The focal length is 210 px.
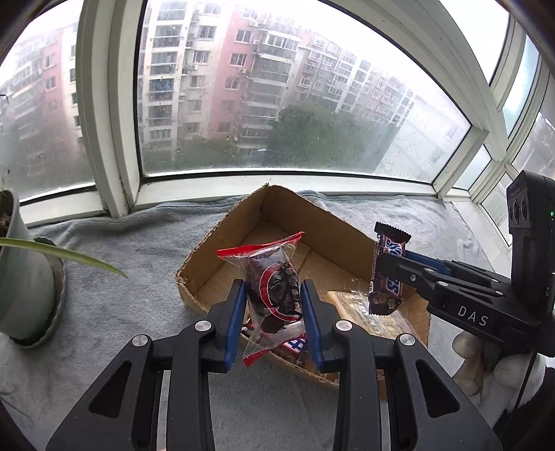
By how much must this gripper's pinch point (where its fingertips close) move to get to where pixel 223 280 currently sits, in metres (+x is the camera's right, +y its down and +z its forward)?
(-0.054, 0.020, 0.095)

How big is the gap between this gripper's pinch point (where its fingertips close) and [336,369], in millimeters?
73

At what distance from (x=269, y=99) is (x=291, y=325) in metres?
0.262

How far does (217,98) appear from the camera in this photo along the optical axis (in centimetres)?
21.7

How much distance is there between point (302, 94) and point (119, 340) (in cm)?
36.8

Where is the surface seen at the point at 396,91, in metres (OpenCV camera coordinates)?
(0.218, -0.247, 0.271)

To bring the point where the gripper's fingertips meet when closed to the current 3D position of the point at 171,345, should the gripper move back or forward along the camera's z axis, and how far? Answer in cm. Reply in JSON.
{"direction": "back", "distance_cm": 6.3}

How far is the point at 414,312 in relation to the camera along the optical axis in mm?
219

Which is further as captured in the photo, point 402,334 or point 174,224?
point 174,224

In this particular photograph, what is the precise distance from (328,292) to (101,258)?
0.878 feet

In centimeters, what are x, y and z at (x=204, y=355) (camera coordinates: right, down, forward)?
(-2.4, 4.4, 6.3)

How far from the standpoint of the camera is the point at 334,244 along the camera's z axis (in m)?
0.269

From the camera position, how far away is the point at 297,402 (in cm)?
16.1

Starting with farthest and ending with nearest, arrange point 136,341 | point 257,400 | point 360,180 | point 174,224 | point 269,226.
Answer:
1. point 360,180
2. point 269,226
3. point 174,224
4. point 257,400
5. point 136,341

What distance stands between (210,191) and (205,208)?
0.027 m

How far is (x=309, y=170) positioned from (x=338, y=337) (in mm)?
338

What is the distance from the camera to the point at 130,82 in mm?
143

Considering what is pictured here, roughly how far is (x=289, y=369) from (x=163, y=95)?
312mm

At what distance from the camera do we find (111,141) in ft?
0.534

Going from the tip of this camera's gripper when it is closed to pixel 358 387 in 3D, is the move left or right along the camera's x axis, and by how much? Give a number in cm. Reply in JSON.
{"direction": "right", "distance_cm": 2.4}

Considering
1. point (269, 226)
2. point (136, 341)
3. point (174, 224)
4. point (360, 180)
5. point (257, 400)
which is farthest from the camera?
point (360, 180)

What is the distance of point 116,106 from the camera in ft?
0.453

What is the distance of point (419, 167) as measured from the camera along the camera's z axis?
1.615 ft

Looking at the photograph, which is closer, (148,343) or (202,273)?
(148,343)

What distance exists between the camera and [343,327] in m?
0.073

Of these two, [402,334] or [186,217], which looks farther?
[186,217]

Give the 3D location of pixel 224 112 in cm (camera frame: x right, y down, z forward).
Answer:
(-6.3, -15.0, 23.7)
